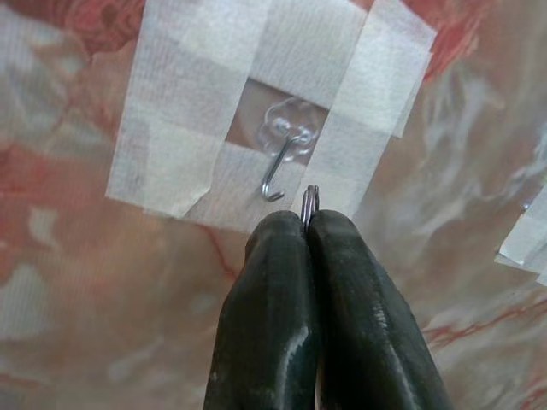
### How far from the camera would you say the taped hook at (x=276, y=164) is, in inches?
From the viewpoint of this photo, the taped hook at (x=276, y=164) is 4.9 inches away.

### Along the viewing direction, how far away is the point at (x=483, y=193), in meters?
The point at (x=483, y=193) appears at a camera distance of 0.168 meters.

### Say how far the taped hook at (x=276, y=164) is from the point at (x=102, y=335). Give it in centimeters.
The vector from the taped hook at (x=276, y=164) to the point at (x=102, y=335) has a length of 9.3 centimeters.

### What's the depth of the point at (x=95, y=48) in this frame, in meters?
From the viewpoint of this photo, the point at (x=95, y=48) is 0.092 meters away.

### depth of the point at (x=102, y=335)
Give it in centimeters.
Measured from the camera, the point at (x=102, y=335) is 13.2 centimeters away.

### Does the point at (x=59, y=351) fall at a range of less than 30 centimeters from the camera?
yes

